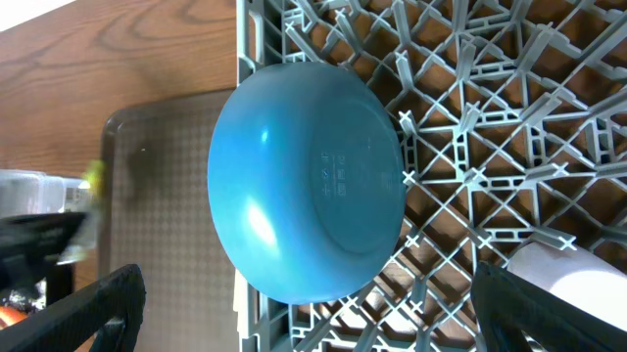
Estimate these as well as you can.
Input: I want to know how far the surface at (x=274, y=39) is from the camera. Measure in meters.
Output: 0.402 meters
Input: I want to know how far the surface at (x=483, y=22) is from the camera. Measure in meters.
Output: 0.323 meters
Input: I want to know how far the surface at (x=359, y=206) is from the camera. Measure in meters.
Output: 0.234 meters
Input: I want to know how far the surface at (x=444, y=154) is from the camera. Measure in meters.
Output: 0.329 meters
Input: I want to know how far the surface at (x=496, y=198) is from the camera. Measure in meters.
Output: 0.308 meters
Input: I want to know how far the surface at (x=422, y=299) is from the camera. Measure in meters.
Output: 0.299 meters
